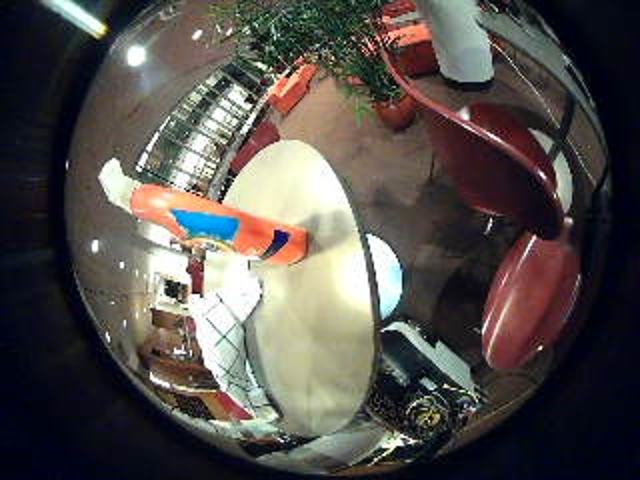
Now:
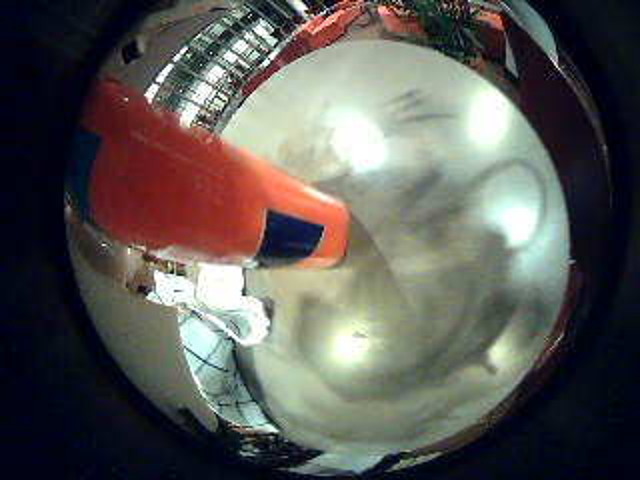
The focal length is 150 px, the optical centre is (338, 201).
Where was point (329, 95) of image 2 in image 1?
[276, 180]
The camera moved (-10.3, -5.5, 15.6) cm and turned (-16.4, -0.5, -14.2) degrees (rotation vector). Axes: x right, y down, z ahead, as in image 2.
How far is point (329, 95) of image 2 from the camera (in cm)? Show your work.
Match in image 1: (276, 180)
Lens distortion: too large to triangulate
Depth ≈ 14.2 cm
